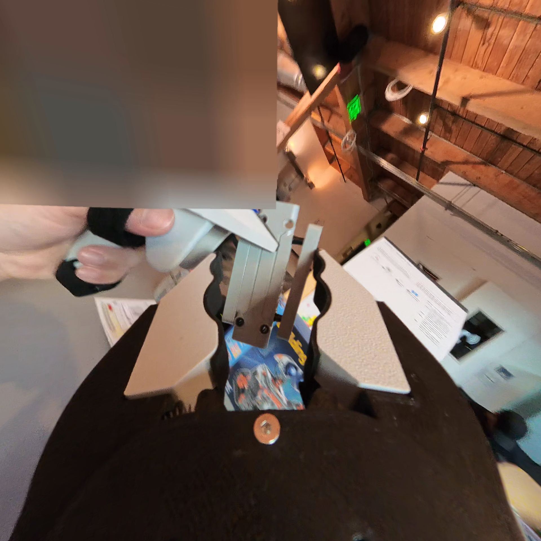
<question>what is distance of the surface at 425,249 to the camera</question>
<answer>Roughly 405.3 cm from the viewpoint.</answer>
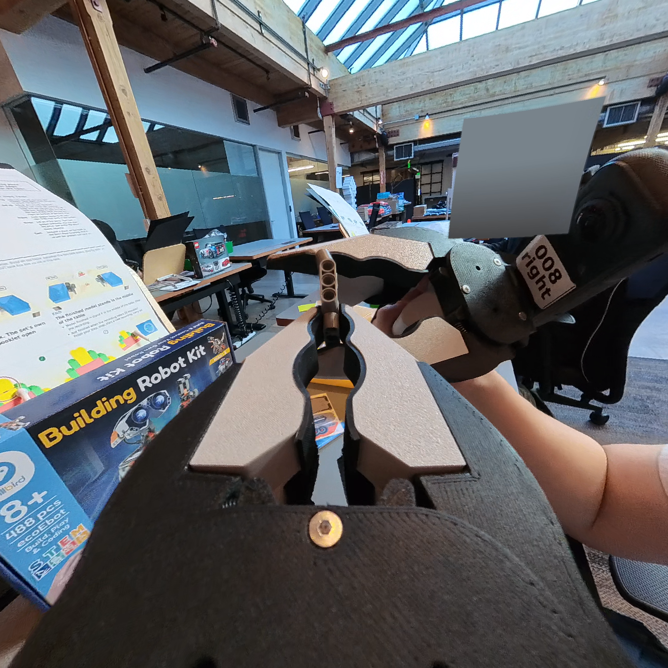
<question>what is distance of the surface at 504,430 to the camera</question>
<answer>Roughly 27.4 cm from the viewpoint.</answer>
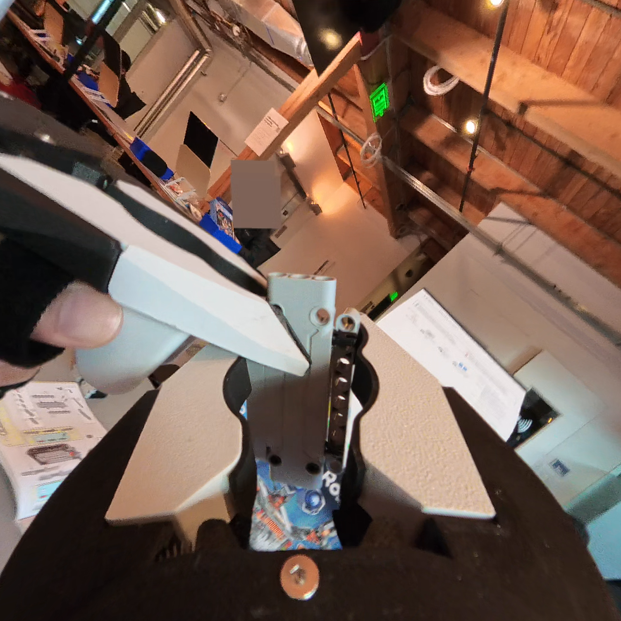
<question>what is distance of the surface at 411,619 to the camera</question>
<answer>Roughly 4.2 cm from the viewpoint.</answer>
